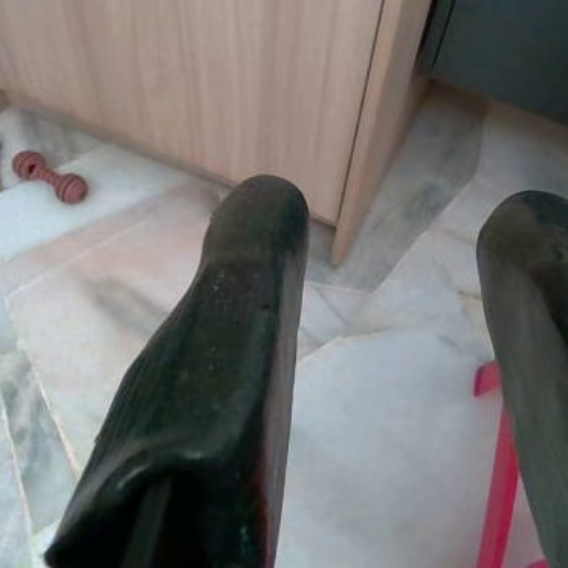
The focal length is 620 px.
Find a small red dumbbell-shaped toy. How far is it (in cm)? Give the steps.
Pixel: (29, 164)
Opposite edges: (15, 157), (84, 196)
Size in the image = sqrt((84 - 15)^2 + (196 - 157)^2) = 79 px
Real size: about 10.4 cm
Distance = focal length * real size / size in the image = 620 * 10.4 / 79 = 81.6 cm
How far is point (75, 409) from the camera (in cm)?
64.1
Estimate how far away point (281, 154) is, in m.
0.68
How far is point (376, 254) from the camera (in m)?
0.81
